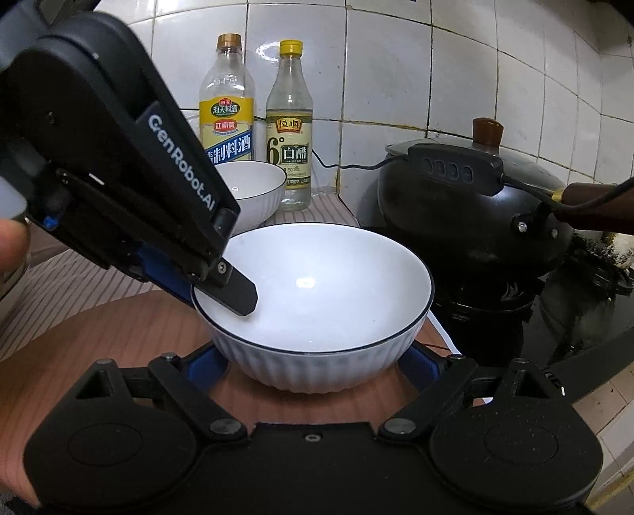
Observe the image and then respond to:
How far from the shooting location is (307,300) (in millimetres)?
170

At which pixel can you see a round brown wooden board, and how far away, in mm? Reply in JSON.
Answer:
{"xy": [119, 337], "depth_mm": 165}

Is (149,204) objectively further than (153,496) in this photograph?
Yes

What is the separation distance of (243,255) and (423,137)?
0.41 meters

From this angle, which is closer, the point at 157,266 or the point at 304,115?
the point at 157,266

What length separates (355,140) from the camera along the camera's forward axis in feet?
1.39

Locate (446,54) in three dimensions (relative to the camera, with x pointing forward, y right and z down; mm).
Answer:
(354, 226, -370)

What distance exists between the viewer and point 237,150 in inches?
13.49

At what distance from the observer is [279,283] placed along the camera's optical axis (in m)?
0.17

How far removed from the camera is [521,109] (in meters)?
0.41

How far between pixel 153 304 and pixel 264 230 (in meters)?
0.11

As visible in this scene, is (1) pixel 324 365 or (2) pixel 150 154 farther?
(1) pixel 324 365

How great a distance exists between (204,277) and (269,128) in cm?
30.8

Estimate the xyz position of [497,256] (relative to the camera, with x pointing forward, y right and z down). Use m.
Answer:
(0.229, 0.169, -0.017)

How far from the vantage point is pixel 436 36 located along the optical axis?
33.4 cm

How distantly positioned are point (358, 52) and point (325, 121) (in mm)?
128

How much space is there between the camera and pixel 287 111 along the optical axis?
330 millimetres

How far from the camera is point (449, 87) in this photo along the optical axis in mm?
386
